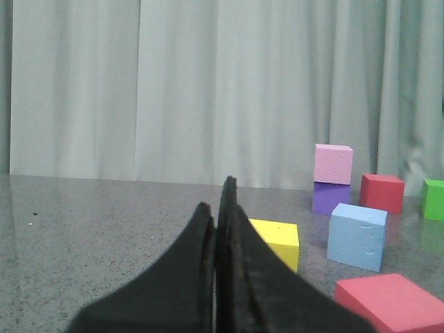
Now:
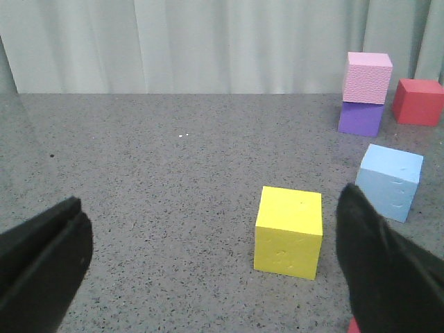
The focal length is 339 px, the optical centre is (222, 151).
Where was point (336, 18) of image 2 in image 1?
[305, 125]
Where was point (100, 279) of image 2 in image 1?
[70, 298]
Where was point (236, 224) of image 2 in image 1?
hidden
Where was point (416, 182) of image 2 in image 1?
[383, 225]
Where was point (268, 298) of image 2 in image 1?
hidden
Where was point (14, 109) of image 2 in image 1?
[3, 183]
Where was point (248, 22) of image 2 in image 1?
[232, 124]
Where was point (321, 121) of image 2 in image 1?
[296, 205]
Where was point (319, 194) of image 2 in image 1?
[294, 225]
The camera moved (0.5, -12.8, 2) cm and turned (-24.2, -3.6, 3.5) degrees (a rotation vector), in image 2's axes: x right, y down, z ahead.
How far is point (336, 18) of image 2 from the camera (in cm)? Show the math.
Same point in image 1: (305, 125)
Lens distortion: small
With the camera's turn undone = (305, 125) rotated by (24.2, 3.6, -3.5) degrees = (335, -43)
Shift in y = -43 - 18 = -61 px
Pixels from centre = -43 - 151 = -194 px
Depth = (focal length × move down - pixels from centre × move ahead) / shift = (339 × (-12.8) - (-194) × 2) / (-61) = (-4339.2 - (-388)) / (-61) = -3951.2 / (-61) = 64.8 cm
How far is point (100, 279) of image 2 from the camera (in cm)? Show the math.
Same point in image 1: (70, 298)
Lens distortion: small
With the camera's turn undone = (70, 298) rotated by (24.2, 3.6, -3.5) degrees = (111, 152)
Shift in y = 152 - 279 = -127 px
Pixels from centre = 152 - 151 = 1 px
Depth = (focal length × move down - pixels from centre × move ahead) / shift = (339 × (-12.8) - 1 × 2) / (-127) = (-4339.2 - 2) / (-127) = -4341.2 / (-127) = 34.2 cm
